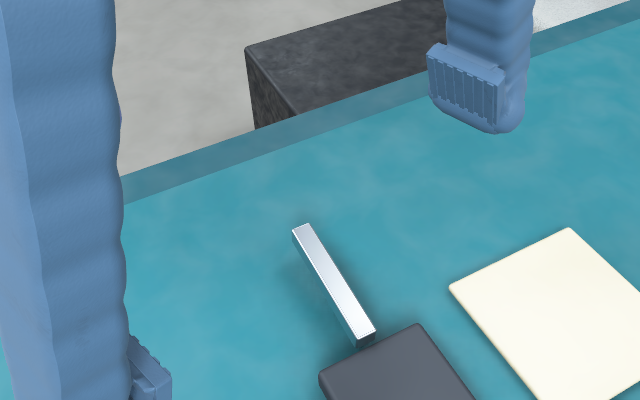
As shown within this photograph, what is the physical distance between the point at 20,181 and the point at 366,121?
48.1 centimetres

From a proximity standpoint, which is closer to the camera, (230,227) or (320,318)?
(320,318)

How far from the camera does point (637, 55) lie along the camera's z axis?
2.074 ft

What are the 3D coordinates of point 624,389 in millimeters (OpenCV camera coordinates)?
(197, 123, 373)

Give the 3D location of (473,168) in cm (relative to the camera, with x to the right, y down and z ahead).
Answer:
(13.8, -2.8, 51.9)

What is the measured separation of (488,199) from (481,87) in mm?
254

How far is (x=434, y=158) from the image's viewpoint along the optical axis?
0.529 meters

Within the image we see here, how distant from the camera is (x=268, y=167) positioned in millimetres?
526

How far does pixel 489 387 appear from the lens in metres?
0.380

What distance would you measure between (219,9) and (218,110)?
0.698 metres

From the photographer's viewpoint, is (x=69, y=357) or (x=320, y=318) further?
(x=320, y=318)

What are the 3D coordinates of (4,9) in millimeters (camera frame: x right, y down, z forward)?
(-46, -28, 84)

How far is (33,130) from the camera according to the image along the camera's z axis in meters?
0.097

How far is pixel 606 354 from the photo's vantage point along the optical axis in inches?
15.26

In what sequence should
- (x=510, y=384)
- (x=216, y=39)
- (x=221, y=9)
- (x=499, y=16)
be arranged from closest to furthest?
(x=499, y=16), (x=510, y=384), (x=216, y=39), (x=221, y=9)

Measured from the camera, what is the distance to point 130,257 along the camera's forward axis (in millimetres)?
460

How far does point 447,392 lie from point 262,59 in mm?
1355

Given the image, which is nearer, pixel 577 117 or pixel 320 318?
pixel 320 318

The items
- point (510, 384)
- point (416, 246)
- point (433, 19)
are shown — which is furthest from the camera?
point (433, 19)

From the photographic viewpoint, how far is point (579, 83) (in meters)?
0.600

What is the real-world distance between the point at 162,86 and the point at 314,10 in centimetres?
76.3

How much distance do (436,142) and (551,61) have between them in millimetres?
192

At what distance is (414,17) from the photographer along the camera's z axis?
5.658 ft
